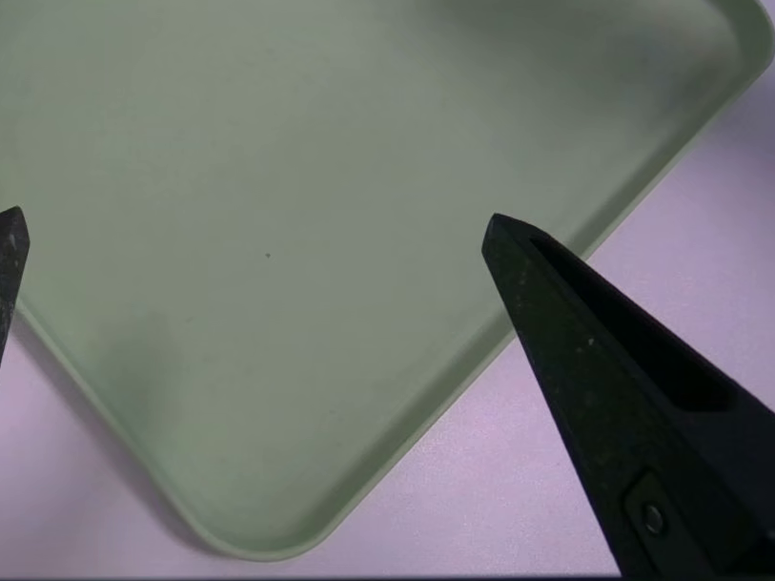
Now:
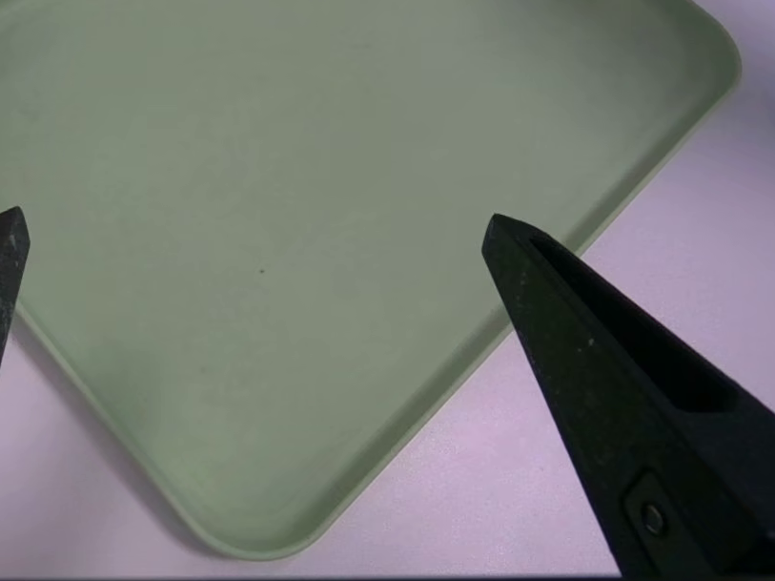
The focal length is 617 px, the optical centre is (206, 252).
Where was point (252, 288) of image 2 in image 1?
[257, 273]
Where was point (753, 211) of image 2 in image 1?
out of view
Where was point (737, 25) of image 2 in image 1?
out of view
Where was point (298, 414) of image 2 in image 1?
[306, 407]
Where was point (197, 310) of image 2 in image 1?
[200, 296]
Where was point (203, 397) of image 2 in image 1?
[206, 388]
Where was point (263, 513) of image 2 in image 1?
[268, 511]
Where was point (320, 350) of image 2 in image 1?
[329, 339]
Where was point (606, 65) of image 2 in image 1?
[632, 39]
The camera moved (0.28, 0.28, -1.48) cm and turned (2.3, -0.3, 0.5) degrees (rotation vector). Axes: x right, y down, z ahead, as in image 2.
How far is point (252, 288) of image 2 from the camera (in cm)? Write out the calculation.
Match in image 1: (257, 273)
Lens distortion: small
With the camera's turn undone = (257, 273) rotated by (-2.3, 0.3, -0.5) degrees = (261, 297)
Parallax in x = 261 - 252 = 9 px, too small to triangulate
Depth by eye ~ 25.9 cm
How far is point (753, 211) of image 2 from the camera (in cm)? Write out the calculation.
Match in image 1: out of view, so can't triangulate
Depth by eye ~ 30.6 cm
